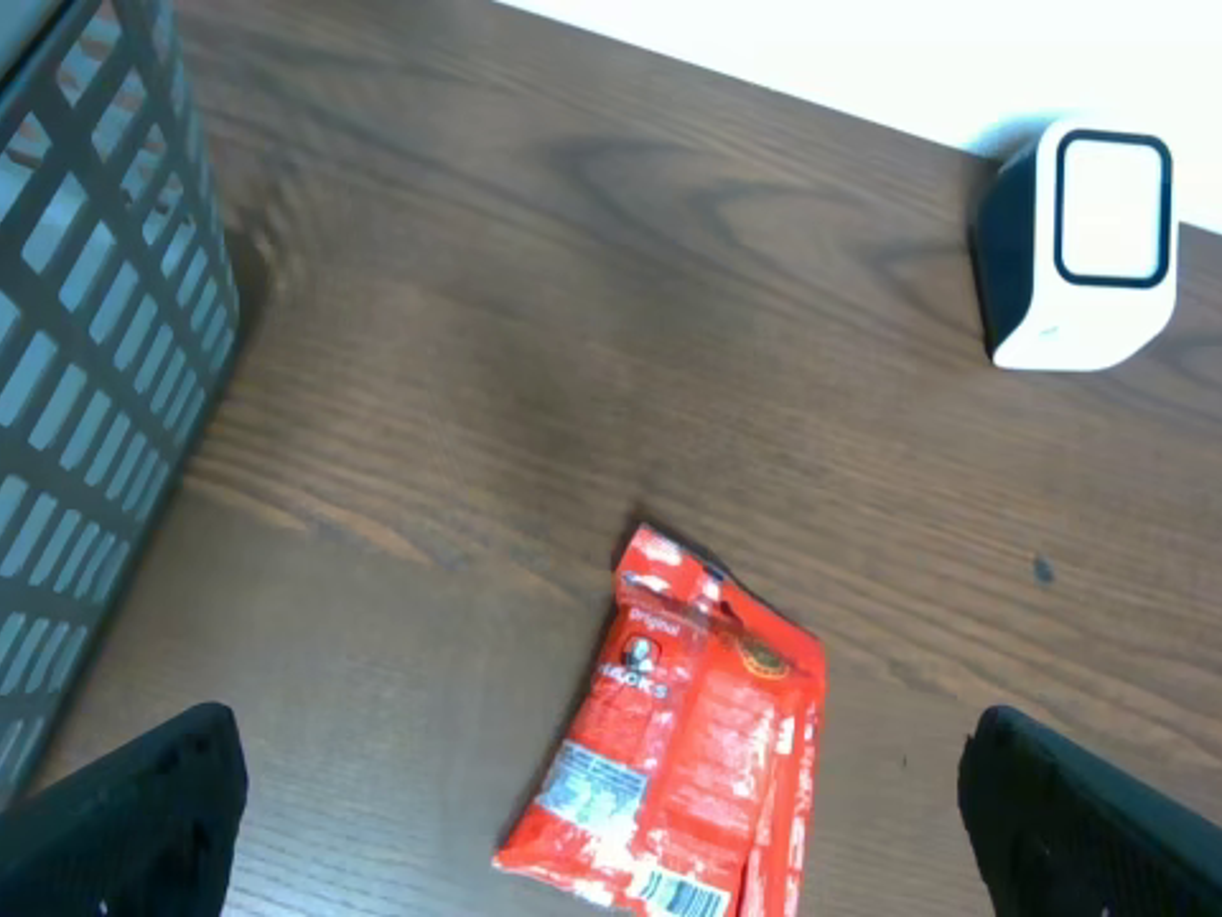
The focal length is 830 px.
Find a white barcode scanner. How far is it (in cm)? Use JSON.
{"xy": [1075, 227], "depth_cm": 44.5}
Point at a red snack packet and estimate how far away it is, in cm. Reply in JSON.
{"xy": [660, 829], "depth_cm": 36.1}
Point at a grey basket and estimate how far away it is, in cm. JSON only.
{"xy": [11, 304], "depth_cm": 20.8}
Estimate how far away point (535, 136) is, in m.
0.498
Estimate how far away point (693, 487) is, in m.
0.446
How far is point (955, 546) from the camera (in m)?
0.460
